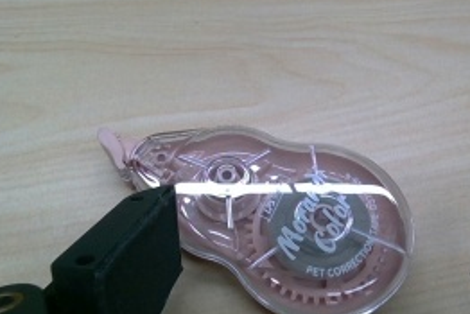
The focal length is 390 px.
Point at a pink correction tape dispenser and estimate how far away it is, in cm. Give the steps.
Location: (295, 214)
Edge pixels: (237, 278), (267, 135)
Span in pixels = sqrt((267 - 237)^2 + (278 - 135)^2) = 146 px
Real span: about 4.3 cm
Distance = focal length * real span / span in pixels = 390 * 4.3 / 146 = 11.5 cm
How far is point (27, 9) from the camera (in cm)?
14.9
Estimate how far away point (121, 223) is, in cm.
7.3
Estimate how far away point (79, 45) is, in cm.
14.3
